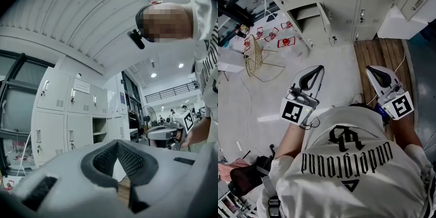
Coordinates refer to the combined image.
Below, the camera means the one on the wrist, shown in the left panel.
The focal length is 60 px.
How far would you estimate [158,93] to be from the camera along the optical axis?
494.6 centimetres

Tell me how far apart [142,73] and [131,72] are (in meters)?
1.124

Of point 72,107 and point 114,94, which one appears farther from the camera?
point 114,94

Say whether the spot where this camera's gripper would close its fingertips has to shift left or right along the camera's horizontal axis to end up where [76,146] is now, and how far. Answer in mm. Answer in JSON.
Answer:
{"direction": "left", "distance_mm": 346}

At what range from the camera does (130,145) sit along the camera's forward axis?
3.20 inches

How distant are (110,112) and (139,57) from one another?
1.414m

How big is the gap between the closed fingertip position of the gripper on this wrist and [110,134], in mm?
851

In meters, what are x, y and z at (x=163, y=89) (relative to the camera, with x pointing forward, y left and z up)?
(4.588, -5.019, 1.774)

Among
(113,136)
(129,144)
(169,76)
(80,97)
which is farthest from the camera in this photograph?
(169,76)

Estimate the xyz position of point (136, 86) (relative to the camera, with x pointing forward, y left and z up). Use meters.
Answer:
(5.533, -2.609, 2.135)

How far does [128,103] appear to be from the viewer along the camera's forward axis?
3.339 m

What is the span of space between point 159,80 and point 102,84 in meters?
6.349

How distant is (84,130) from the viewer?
677mm

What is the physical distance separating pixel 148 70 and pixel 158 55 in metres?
1.433

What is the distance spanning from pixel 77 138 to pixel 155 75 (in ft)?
22.322

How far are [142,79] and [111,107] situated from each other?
580.8 cm

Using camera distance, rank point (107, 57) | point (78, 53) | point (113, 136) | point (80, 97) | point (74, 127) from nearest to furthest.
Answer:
1. point (74, 127)
2. point (80, 97)
3. point (113, 136)
4. point (78, 53)
5. point (107, 57)

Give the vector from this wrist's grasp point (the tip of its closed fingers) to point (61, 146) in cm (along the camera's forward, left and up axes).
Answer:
(35.9, 45.6, -27.8)

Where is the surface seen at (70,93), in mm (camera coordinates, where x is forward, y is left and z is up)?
(647, 421, 162)

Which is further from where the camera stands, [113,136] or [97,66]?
[97,66]

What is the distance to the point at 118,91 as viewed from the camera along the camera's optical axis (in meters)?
2.329

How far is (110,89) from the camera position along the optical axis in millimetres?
1967

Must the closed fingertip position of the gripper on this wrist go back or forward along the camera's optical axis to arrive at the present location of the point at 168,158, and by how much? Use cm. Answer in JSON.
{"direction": "back", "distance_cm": 7.0}

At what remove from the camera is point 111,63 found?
63.28 inches

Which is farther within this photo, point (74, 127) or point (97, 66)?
point (97, 66)

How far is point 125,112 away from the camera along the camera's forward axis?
231.6 cm

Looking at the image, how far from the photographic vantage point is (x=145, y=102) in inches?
219.56
